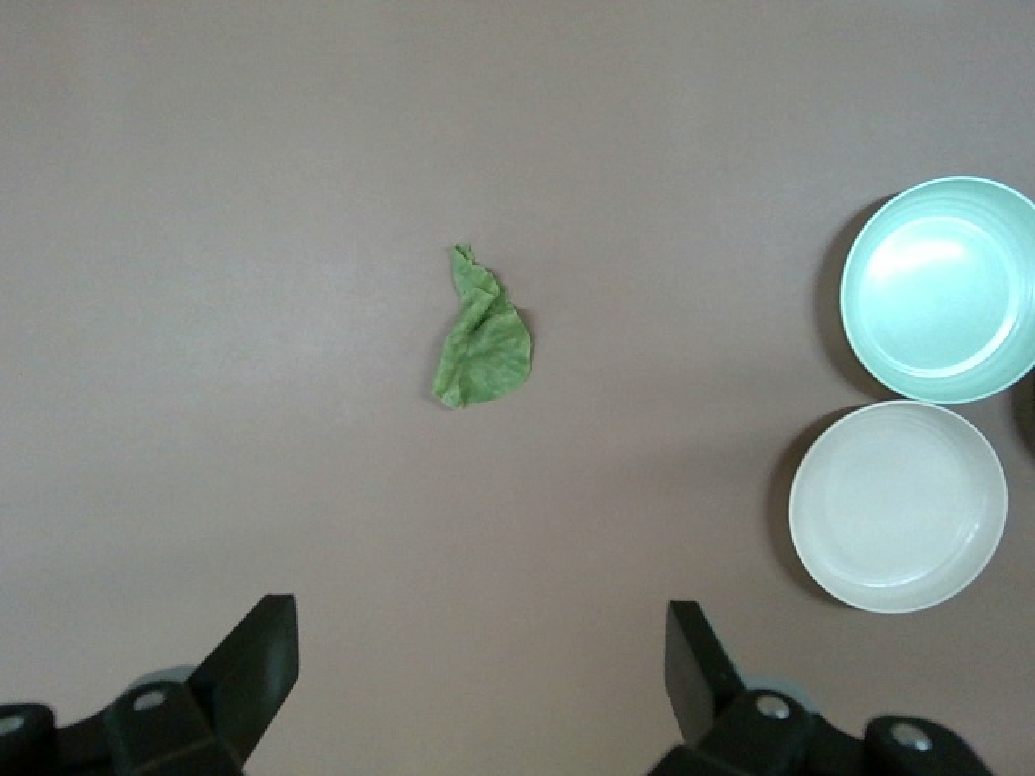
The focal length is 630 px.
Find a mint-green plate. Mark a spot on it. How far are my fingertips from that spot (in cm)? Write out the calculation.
Where the fingertips would meet: at (483, 631), depth ~ 16.4 cm
Mint-green plate: at (940, 267), depth ~ 56.5 cm
Ahead = object depth - fingertip depth = 56.5 - 16.4 = 40.1 cm
Right of the fingertips ~ 39.1 cm
Down from the fingertips ~ -17.8 cm
Total distance = sqrt(ahead**2 + right**2 + down**2) = sqrt(40.1**2 + 39.1**2 + (-17.8)**2) = 58.8 cm
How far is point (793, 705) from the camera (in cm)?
10.4
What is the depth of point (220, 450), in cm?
58.9
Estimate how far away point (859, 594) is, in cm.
58.3
